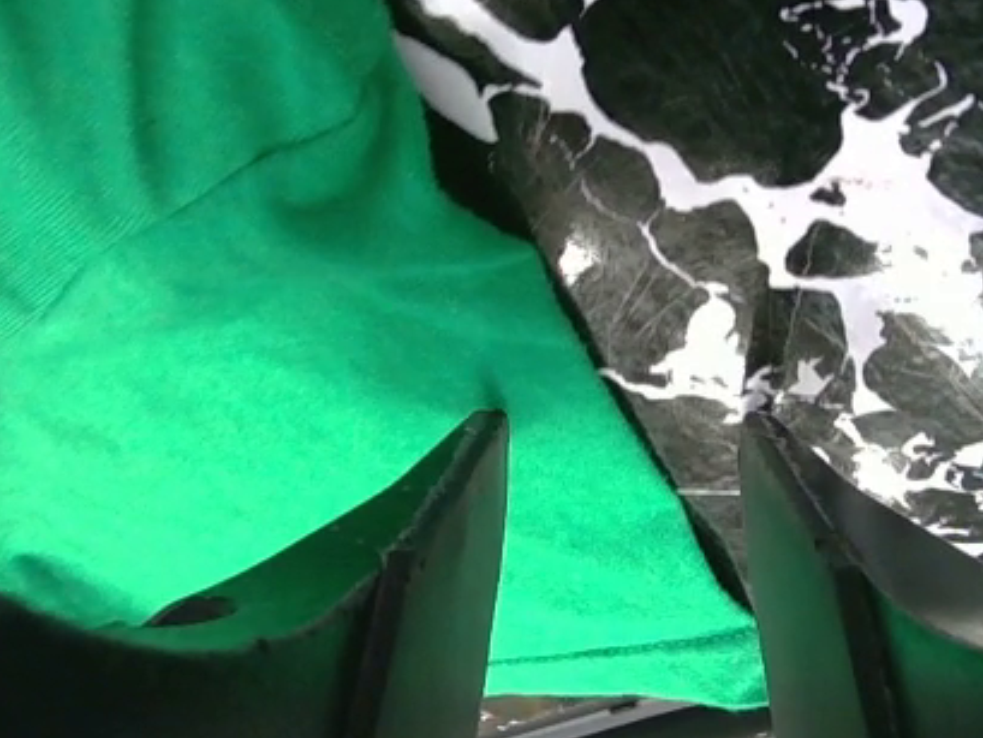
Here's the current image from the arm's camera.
fingers to the green cloth located at (x=215, y=253) how far
In metres, please.
0.065
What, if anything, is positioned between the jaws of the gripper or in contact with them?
Part of a green fabric item
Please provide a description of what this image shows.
The image shows two dark gripper jaws over a green fabric item, possibly a garment, lying on a black surface with white marble-like veining.
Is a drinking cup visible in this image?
No, none is visible.
